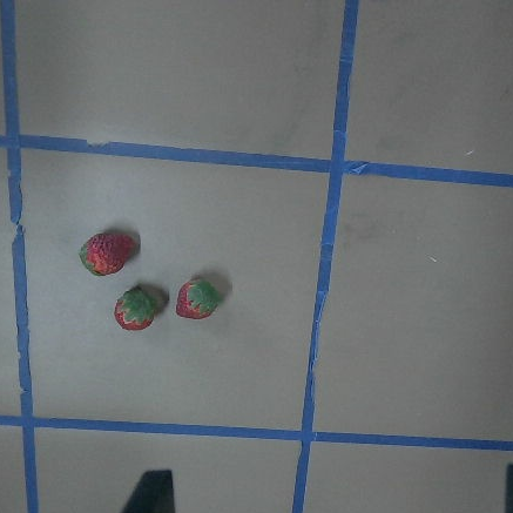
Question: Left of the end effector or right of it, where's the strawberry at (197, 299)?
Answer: Left.

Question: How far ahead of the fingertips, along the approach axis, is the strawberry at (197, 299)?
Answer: 257 millimetres.

